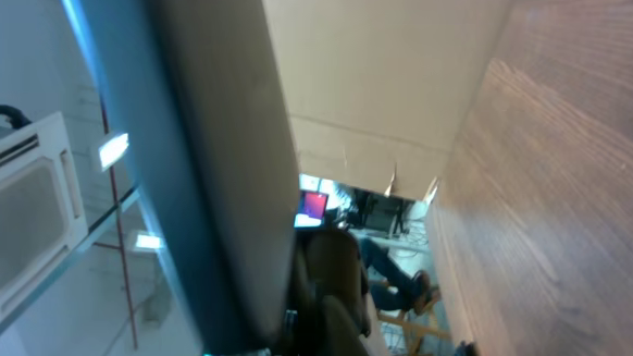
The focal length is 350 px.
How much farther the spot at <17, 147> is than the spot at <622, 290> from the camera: 180 centimeters.
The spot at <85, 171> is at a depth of 336 centimeters.
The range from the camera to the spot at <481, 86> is 73 centimeters.
